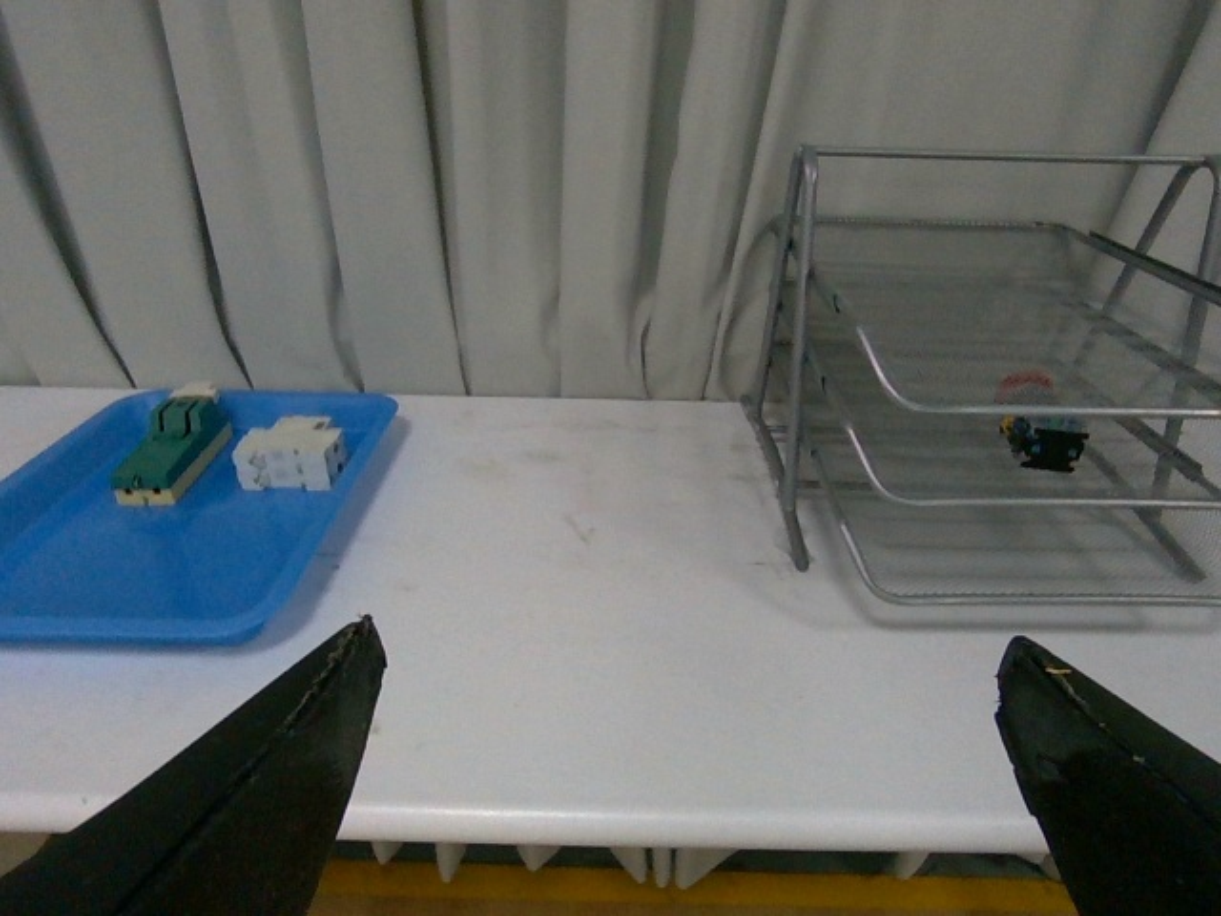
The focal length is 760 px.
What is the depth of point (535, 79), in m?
0.584
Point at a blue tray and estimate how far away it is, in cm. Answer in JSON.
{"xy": [77, 573], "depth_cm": 51.6}
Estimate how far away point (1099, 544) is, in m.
0.559
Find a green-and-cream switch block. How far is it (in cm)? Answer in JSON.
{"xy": [168, 441], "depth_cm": 61.1}
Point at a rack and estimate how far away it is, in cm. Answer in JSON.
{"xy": [794, 363], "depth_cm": 54.5}
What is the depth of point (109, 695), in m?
0.425
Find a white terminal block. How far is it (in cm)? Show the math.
Position in the image: (290, 453)
Edges: (233, 453), (346, 453)
Size in the image = 346 - 233 = 113 px
Physical size ~ 8.4 cm
Distance from the camera = focal length * physical size / size in the image = 760 * 8.4 / 113 = 56.5 cm
